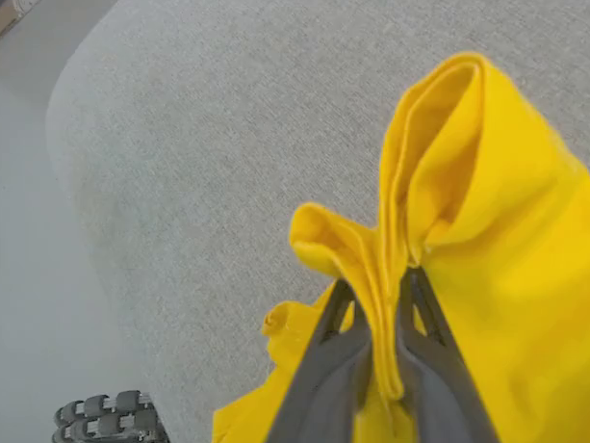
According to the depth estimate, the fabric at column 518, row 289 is 4.9 inches from the camera.
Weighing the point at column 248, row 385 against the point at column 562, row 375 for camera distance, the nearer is the point at column 562, row 375.
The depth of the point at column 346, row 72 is 9.6 inches.
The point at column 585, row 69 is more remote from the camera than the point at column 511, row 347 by 2.1 inches.
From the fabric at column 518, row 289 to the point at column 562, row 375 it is 1.2 inches.
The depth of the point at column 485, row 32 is 8.2 inches.
